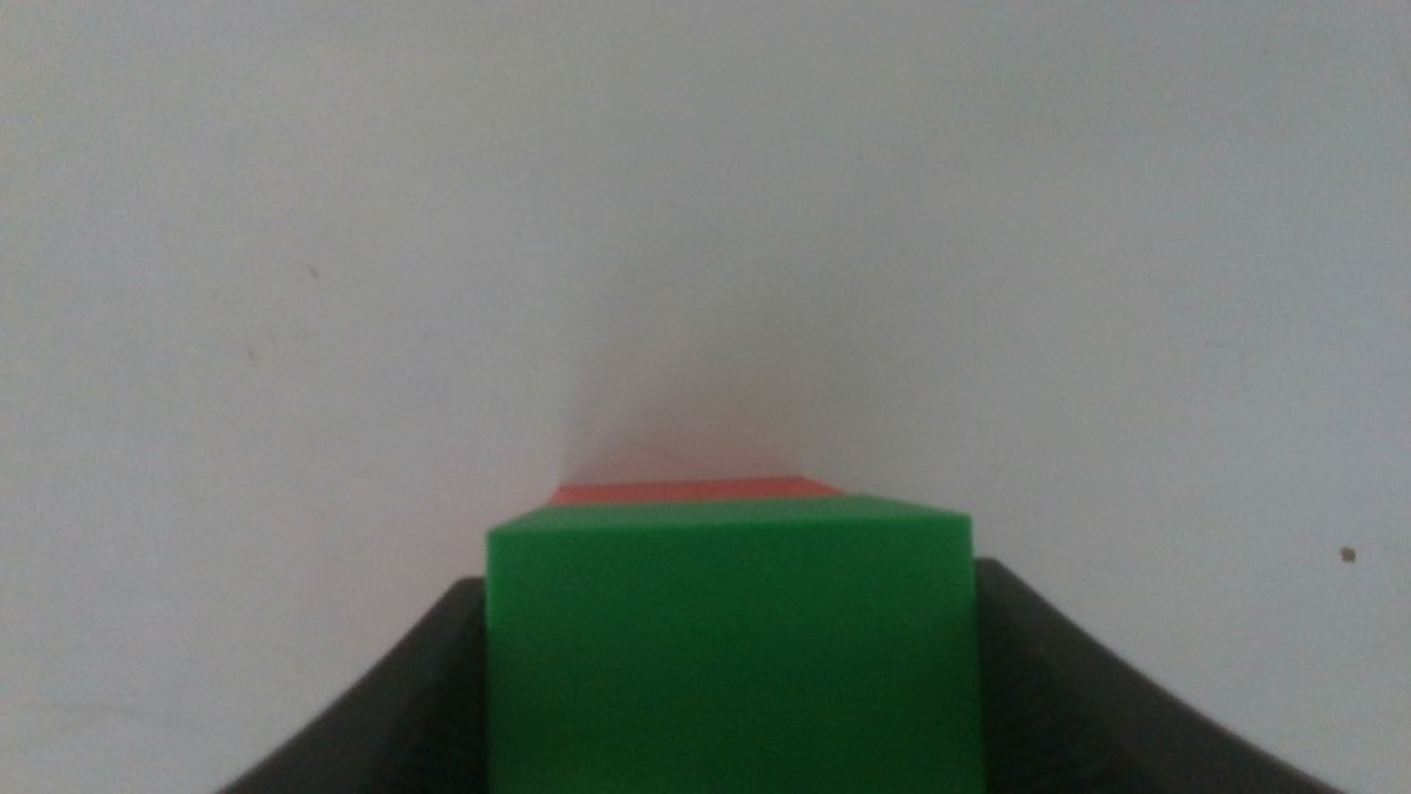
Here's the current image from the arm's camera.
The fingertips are 3 inches off the tabletop.
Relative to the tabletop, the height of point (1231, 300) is 0 inches.
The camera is 8 inches above the tabletop.
